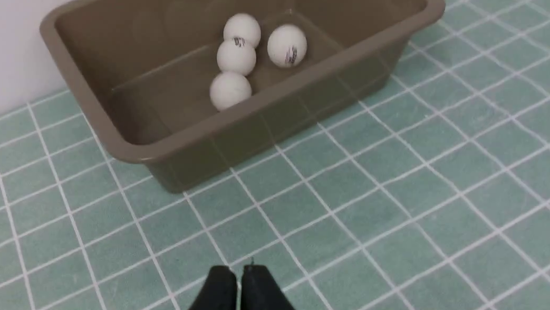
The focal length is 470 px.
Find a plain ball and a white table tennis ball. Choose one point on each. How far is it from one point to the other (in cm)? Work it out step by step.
Plain ball: pixel (243, 27), depth ≈ 48.1 cm
White table tennis ball: pixel (287, 42), depth ≈ 46.2 cm
Offset across the image ≈ 4.7 cm
Depth offset = 48.1 − 46.2 = 1.9 cm
Straight-line distance = √(offset across the image² + depth offset²) = √(4.7² + 1.9²) = 5.1 cm
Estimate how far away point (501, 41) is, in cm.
48.6
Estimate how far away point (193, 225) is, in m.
0.392
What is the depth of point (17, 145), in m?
0.472
